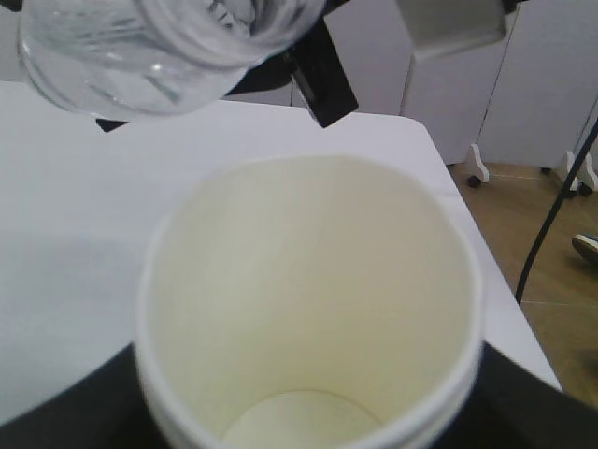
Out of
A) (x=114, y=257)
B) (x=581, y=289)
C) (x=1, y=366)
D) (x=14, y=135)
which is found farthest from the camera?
(x=581, y=289)

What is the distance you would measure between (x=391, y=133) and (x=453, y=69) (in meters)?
1.224

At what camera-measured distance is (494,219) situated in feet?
5.168

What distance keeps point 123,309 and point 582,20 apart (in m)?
1.731

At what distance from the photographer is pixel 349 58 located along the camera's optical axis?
57.16 inches

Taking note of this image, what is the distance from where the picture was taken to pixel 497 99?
1614 mm

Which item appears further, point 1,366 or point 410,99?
point 410,99

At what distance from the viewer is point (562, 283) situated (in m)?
1.312

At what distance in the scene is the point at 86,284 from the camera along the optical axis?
246 mm

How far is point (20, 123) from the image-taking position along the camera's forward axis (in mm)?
400

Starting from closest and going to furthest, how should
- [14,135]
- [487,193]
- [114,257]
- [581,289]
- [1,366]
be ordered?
[1,366] → [114,257] → [14,135] → [581,289] → [487,193]

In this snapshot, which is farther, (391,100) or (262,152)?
(391,100)

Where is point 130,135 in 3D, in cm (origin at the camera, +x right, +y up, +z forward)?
(-14.7, 6.4, 40.1)

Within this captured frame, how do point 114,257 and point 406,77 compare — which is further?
point 406,77

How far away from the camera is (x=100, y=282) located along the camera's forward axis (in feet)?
0.818

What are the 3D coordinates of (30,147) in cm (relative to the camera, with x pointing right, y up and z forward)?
(-21.2, 4.9, 36.6)

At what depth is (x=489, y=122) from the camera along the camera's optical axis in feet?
5.453

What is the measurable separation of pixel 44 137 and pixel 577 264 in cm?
147.4

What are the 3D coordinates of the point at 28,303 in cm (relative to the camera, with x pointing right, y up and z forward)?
(-13.5, -4.7, 23.1)

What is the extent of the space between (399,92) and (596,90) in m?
0.716

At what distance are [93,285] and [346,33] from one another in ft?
4.342

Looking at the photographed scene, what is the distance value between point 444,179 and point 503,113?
1.447 m

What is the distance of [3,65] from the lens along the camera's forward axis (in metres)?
0.580
